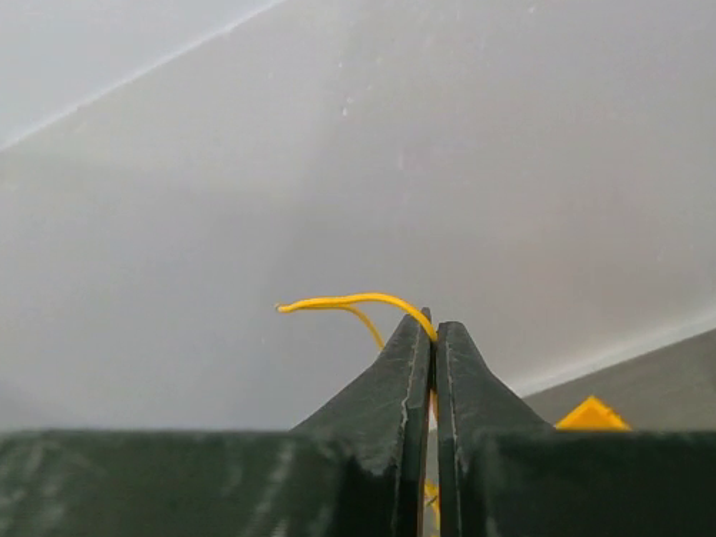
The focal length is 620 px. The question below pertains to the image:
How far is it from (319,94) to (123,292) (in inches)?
14.21

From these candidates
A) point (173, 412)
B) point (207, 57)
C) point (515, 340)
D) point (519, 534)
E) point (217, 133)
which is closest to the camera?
point (519, 534)

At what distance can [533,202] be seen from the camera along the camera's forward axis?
0.690 metres

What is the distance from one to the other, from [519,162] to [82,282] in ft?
1.781

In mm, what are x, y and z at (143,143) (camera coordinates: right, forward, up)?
(-223, 688, 132)

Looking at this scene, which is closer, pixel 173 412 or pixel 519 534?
pixel 519 534

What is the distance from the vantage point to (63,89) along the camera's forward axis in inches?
26.09

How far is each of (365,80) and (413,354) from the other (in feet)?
1.813

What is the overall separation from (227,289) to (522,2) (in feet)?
1.557

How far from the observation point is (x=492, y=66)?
608 mm

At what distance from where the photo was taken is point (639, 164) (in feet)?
2.144

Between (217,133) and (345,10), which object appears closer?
(345,10)

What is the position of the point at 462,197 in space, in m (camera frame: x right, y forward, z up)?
(0.120, 0.696, 0.081)

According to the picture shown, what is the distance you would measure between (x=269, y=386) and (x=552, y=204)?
0.460 meters

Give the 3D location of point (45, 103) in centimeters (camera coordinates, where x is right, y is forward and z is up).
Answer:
(-31.4, 67.4, 16.8)

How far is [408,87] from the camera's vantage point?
628 mm

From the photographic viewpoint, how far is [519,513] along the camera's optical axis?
32 millimetres

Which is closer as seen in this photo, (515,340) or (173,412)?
(515,340)

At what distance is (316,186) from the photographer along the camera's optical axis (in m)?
0.700

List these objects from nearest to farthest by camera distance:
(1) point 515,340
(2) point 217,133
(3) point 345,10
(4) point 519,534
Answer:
(4) point 519,534 < (3) point 345,10 < (2) point 217,133 < (1) point 515,340

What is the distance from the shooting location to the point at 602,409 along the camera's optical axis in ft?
2.171

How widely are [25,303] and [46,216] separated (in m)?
0.140

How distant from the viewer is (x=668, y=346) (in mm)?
763
